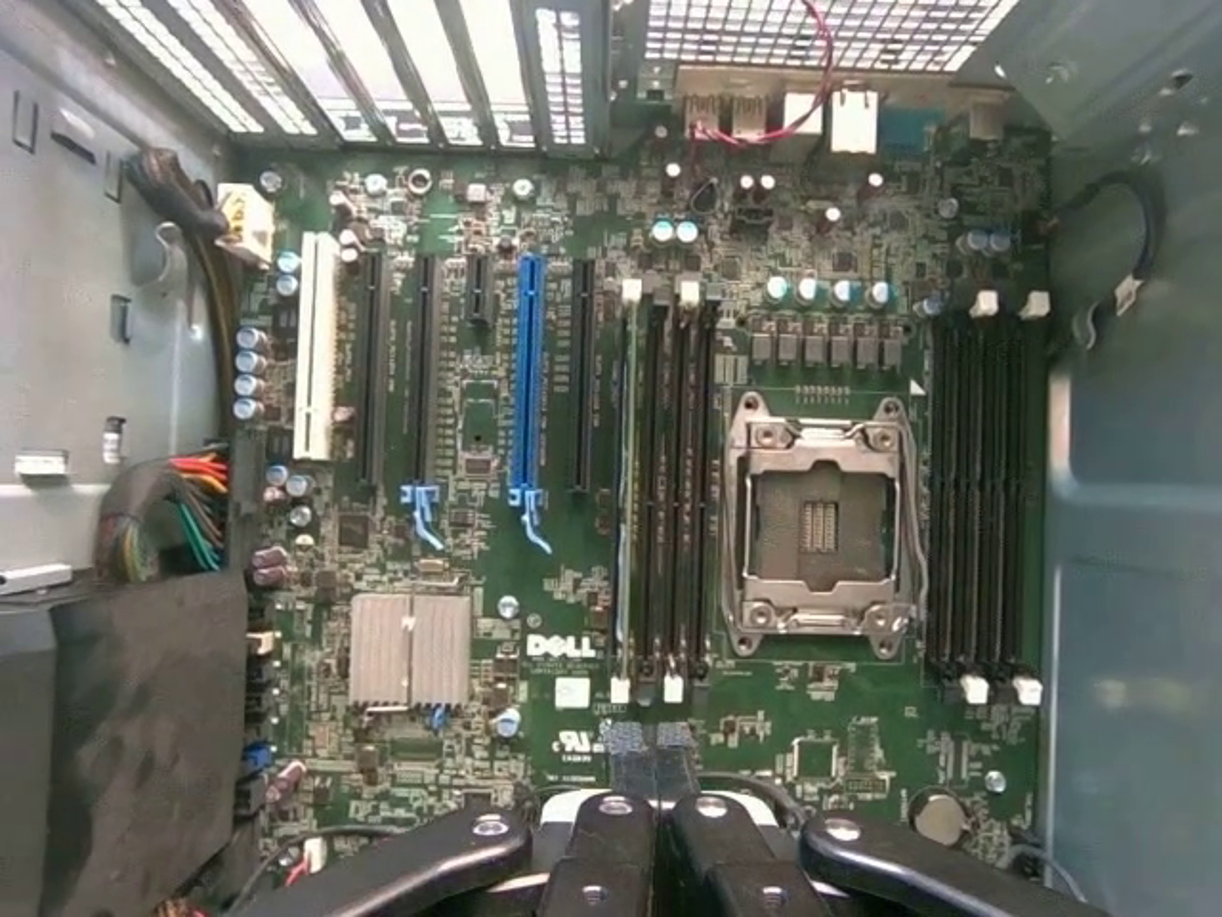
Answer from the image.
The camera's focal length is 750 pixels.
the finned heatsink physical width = 0.05 meters
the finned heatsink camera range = 0.29 meters
